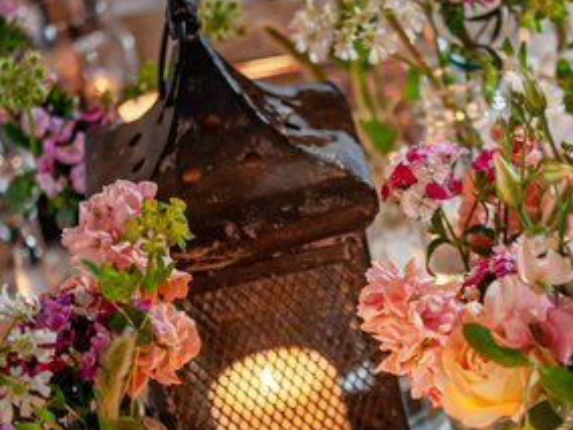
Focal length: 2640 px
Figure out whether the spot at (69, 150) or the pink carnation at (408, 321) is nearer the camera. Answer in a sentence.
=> The closer one is the pink carnation at (408, 321).
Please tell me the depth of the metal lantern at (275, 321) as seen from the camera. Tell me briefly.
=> Around 116.7 cm.
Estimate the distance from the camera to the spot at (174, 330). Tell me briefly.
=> Close to 106.1 cm.
